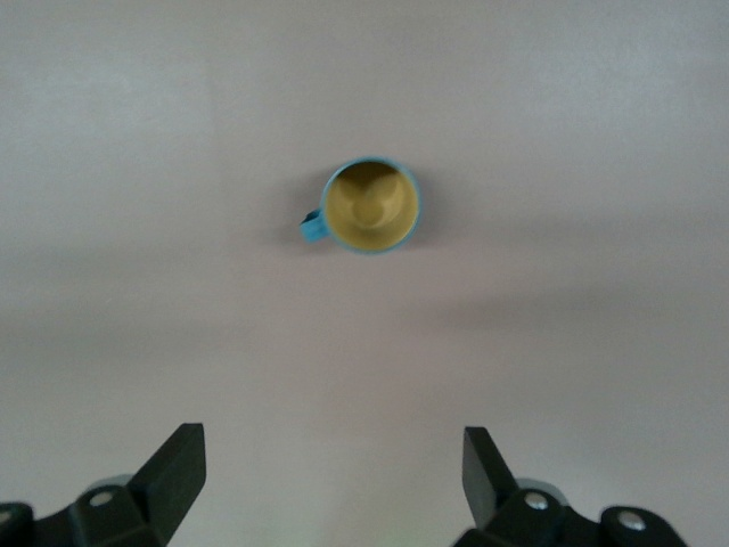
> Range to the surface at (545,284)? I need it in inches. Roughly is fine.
around 19 in
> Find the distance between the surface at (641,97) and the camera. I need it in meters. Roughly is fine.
around 0.44 m
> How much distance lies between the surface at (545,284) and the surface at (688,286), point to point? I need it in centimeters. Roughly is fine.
around 17 cm
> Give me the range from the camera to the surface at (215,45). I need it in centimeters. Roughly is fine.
around 41 cm
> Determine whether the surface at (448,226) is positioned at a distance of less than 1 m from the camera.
yes
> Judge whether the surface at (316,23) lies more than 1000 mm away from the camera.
no
